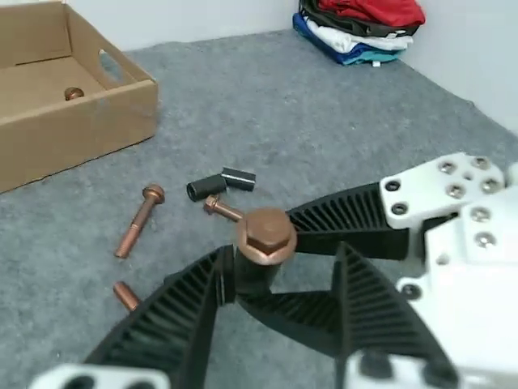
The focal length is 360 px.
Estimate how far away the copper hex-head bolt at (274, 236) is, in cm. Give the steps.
Real size ≈ 2.0 cm
Edges: (238, 236), (296, 236)
Size in pixels = 296 − 238 = 58 px
Distance from the camera = focal length × real size / size in pixels = 360 × 2.0 / 58 = 12.4 cm
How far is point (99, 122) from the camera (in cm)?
32.6
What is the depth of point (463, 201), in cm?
11.8
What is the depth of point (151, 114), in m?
0.368
